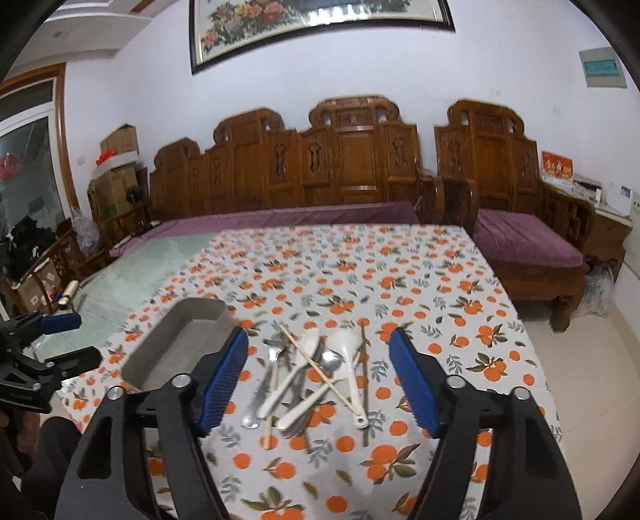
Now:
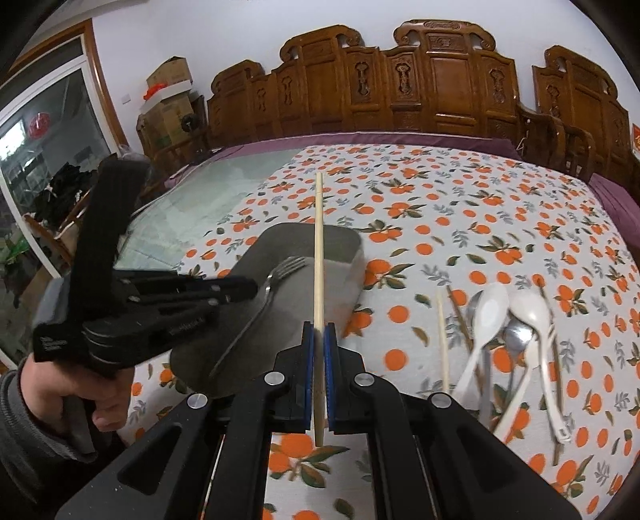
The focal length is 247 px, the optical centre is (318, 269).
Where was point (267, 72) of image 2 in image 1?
[202, 152]
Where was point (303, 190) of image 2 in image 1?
[211, 271]
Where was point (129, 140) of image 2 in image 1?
[81, 203]
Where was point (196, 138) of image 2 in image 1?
[138, 209]
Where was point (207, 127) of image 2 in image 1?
[148, 199]
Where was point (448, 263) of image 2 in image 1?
[290, 318]
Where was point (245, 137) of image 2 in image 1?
[180, 213]
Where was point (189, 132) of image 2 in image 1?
[133, 204]
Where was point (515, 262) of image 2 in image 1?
[346, 311]
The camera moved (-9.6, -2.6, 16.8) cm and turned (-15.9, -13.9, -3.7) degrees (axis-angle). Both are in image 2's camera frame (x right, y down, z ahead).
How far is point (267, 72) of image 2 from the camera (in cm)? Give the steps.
In image 1: (202, 152)
Lens distortion: too large to triangulate
Depth: about 121.0 cm
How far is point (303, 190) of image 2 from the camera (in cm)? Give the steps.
In image 1: (211, 271)
Lens distortion: too large to triangulate
Depth: about 46.7 cm
